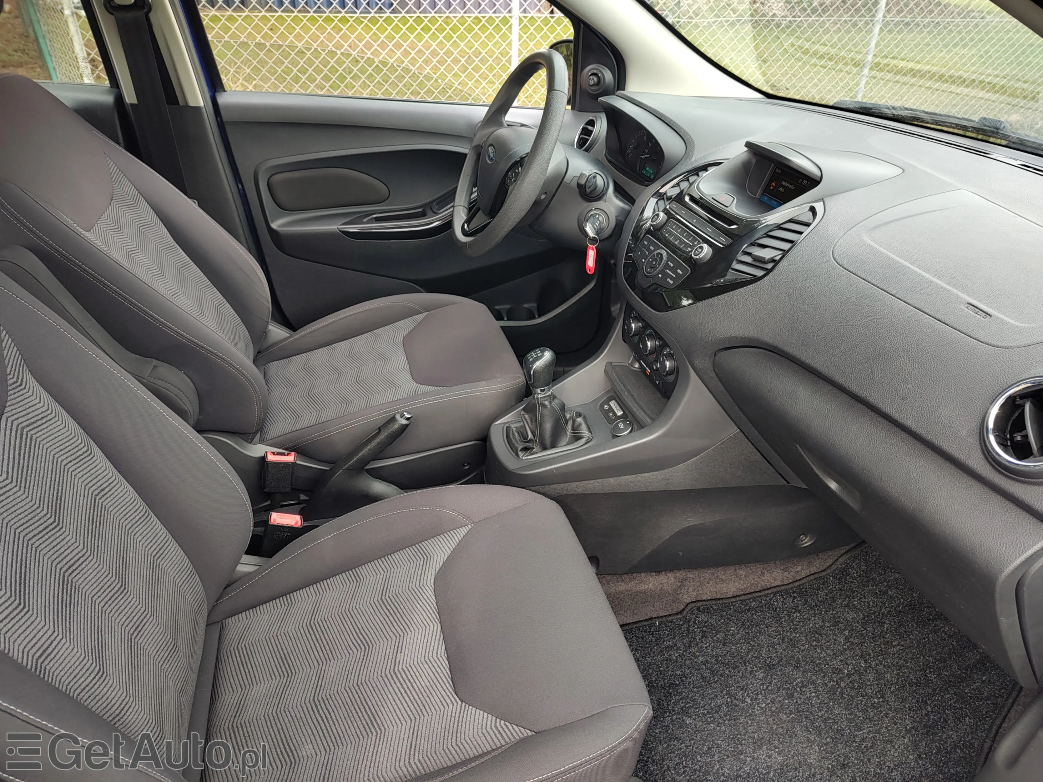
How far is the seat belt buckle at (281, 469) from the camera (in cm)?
111.9
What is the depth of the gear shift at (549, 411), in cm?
110.3
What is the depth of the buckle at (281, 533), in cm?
101.7
